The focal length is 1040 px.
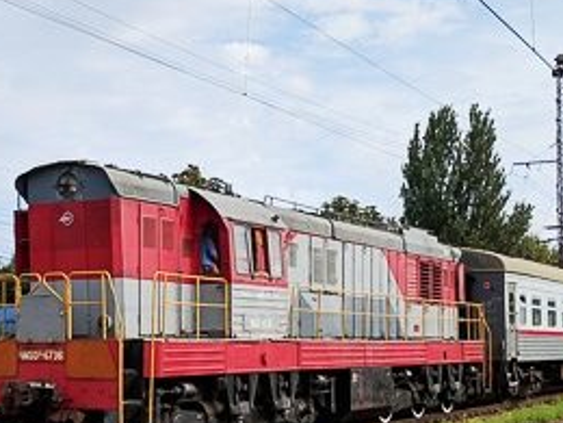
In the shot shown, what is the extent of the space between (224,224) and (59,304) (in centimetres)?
267

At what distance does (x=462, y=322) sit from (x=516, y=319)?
2.12 m

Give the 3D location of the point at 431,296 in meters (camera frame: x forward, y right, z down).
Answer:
(22.30, 3.18, 1.81)

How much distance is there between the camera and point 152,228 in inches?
554

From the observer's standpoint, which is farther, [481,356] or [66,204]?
[481,356]

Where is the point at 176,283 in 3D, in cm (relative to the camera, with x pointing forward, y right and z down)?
(1436, -146, 100)

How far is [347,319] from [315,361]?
1.89m

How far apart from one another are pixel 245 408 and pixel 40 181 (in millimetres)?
4335

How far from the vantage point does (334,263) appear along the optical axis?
18.0 metres

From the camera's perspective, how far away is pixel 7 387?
12751mm

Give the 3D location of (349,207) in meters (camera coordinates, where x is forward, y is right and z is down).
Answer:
(58.58, 3.77, -0.21)

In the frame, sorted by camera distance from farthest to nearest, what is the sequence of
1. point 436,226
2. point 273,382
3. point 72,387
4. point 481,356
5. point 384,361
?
point 436,226
point 481,356
point 384,361
point 273,382
point 72,387

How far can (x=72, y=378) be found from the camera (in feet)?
41.5

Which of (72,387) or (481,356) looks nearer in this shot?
(72,387)

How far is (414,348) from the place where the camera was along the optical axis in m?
19.9

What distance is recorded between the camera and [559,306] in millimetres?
28469

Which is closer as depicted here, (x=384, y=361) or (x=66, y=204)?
(x=66, y=204)

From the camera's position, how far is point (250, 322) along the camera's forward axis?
15082 mm

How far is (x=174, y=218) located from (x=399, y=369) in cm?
724

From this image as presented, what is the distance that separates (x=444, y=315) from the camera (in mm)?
22478

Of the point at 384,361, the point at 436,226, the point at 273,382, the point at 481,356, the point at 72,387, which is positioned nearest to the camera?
the point at 72,387

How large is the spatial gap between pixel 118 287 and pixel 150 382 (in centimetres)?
138

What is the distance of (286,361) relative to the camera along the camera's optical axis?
15.5m
